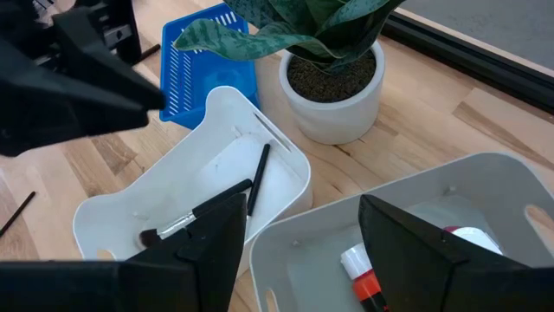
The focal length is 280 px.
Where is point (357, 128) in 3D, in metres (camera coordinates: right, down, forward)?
(0.080, -0.029, 0.278)

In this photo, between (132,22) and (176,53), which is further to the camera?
(176,53)

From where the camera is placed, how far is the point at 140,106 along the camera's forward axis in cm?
14.6

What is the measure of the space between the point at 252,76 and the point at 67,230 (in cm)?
30.3

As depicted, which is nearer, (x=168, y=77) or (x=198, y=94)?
(x=168, y=77)

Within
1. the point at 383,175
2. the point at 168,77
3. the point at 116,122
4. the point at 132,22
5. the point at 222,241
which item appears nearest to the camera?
the point at 222,241

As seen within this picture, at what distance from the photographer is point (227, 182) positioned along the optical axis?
1.038ft

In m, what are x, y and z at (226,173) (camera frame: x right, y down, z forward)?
(-0.058, 0.018, 0.320)

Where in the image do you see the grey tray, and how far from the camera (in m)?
(485, 187), 0.218 m

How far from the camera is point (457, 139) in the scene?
0.896ft

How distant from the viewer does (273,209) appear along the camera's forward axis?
0.290 m

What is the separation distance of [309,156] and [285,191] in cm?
4.8

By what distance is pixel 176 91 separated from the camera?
343mm

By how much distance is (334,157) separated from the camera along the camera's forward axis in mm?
299

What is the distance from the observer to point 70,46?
6.21 inches

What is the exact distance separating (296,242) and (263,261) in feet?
0.178

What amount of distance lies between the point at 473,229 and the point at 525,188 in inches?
2.55

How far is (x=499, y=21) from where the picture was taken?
4.115 ft
